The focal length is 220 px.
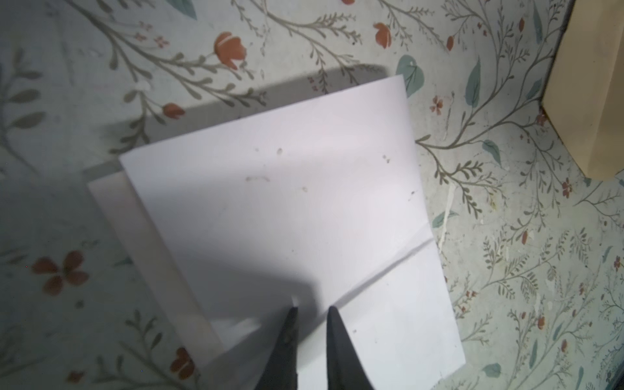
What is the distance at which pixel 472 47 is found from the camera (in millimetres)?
141

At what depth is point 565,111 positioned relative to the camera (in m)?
0.191

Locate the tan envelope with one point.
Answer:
(591, 84)

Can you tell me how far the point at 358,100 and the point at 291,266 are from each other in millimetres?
78

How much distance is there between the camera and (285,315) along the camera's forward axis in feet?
0.311

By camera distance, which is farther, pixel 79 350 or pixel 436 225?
pixel 436 225

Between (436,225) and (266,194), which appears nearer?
(266,194)

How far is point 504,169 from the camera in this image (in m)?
0.160

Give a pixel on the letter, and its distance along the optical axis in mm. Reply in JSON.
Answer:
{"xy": [304, 202], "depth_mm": 96}

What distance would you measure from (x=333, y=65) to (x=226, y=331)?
116mm

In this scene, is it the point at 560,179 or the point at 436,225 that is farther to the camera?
the point at 560,179

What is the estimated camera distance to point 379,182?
112mm

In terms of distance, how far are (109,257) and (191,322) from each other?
0.035 meters

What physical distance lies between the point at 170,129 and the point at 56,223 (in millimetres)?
42

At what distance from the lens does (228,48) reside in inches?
3.29

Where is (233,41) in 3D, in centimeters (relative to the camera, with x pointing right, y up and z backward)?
(-3.0, 5.5, -8.4)

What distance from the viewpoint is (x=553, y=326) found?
201 mm

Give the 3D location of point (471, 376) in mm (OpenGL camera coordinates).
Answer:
(112, -119, -153)

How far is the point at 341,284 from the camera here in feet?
0.346
